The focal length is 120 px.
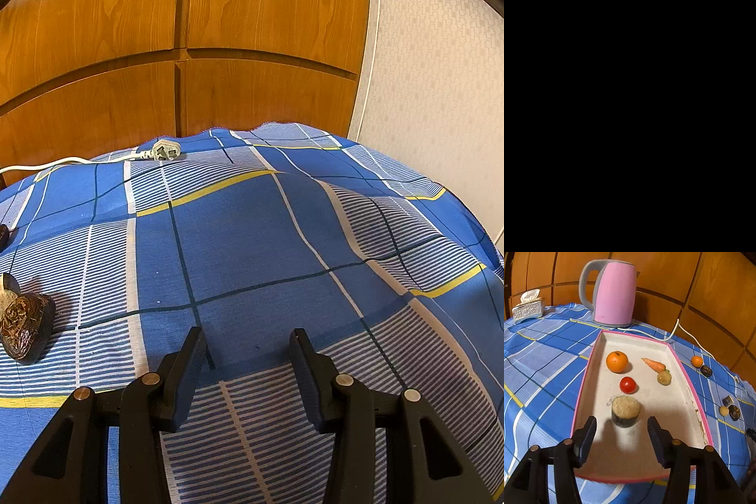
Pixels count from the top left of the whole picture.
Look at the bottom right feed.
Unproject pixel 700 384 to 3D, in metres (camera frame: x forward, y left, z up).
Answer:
(0.289, -0.196, -0.014)

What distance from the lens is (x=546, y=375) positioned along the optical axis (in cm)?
17.9

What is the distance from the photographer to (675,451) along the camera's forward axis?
61 millimetres

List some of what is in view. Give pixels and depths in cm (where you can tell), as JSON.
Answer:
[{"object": "small greenish fruit", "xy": [664, 378], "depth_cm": 21.8}, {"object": "pink-rimmed white tray", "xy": [690, 385], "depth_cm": 21.1}, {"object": "tissue box", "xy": [527, 308]}, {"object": "red tomato", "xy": [627, 384], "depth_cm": 17.9}, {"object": "carrot", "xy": [654, 365], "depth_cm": 24.9}, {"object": "pink kettle", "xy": [613, 292], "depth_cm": 29.3}]

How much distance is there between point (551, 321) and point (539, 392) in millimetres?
372

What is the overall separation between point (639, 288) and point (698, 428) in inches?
21.59

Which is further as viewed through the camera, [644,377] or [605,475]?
[644,377]

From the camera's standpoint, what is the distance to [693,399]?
19.4cm

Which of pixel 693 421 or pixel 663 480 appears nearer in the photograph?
pixel 663 480

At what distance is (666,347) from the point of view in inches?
12.35

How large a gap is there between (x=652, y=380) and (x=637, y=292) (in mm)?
433

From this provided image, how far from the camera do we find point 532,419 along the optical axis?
0.119 meters

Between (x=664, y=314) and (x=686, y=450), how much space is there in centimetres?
53.5

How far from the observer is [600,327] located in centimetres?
35.5

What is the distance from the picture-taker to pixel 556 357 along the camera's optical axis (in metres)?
0.222

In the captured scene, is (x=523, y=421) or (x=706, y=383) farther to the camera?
(x=706, y=383)

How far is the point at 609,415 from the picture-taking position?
6.19 inches

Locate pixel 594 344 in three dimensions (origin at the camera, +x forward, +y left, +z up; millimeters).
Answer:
(222, 68, 67)
